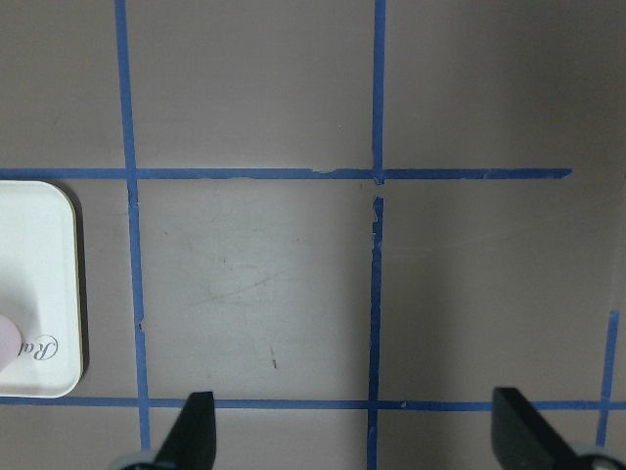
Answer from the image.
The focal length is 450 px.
Q: How far do I need to slide sideways to line up with the cup?
A: 32.2 cm left
Q: How far is the cup beyond where the jaws currently end, along the gripper axis?
A: around 28.5 cm
